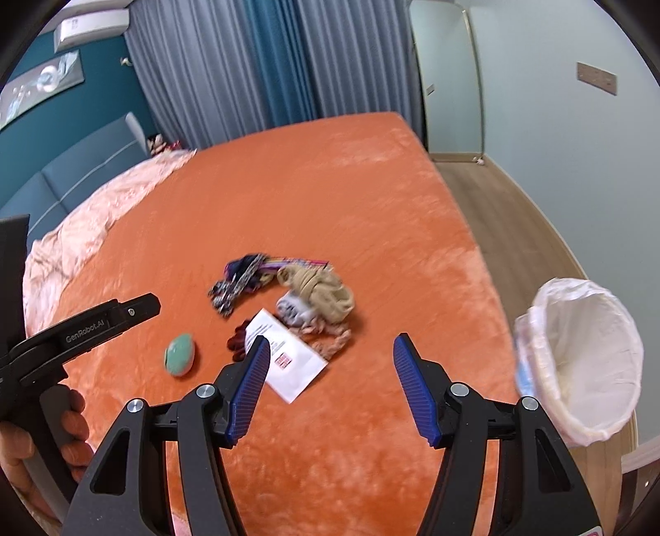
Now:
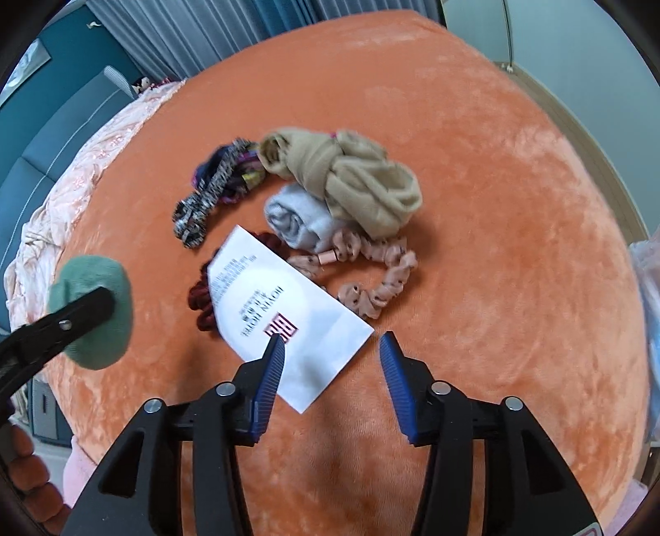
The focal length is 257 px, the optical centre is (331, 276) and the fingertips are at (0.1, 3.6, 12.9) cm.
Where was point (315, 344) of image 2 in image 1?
[298, 368]
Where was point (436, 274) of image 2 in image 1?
[361, 341]
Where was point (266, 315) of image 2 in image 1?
[276, 353]
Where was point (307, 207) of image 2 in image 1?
[299, 305]
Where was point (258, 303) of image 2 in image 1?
[273, 348]
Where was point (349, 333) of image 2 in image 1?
[316, 365]
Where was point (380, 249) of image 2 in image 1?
[334, 327]
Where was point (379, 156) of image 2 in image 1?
[336, 283]
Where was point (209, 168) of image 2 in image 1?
[239, 267]
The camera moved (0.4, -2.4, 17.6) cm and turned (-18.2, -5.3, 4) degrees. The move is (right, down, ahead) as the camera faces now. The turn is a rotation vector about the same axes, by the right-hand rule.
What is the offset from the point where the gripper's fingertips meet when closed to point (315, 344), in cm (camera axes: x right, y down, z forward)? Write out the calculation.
Same point in image 1: (298, 368)
Lens distortion: too large to triangulate
Depth ≈ 14.3 cm
Right of the camera = (x - centre x) × depth / focal length = (315 - 331) × 14.3 / 257 = -0.9 cm
Down from the camera = (y - centre y) × depth / focal length = (344 - 276) × 14.3 / 257 = 3.8 cm
From the fingertips = (right, down, depth) - fingertips = (-0.9, 3.8, 14.3) - (0.1, 3.6, 12.9) = (-1.0, 0.2, 1.4) cm
If I closed now, would that point be between the fingertips? maybe
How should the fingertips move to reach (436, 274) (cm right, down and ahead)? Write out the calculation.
Same point in image 1: (361, 341)
Lens distortion: too large to triangulate
Depth ≈ 15.3 cm
Right of the camera ≈ 6.6 cm
Down from the camera ≈ -0.1 cm
From the fingertips = (right, down, depth) - fingertips = (6.6, -0.1, 15.3) - (0.1, 3.6, 12.9) = (6.5, -3.7, 2.4) cm
If I closed now, would that point be between the fingertips? no
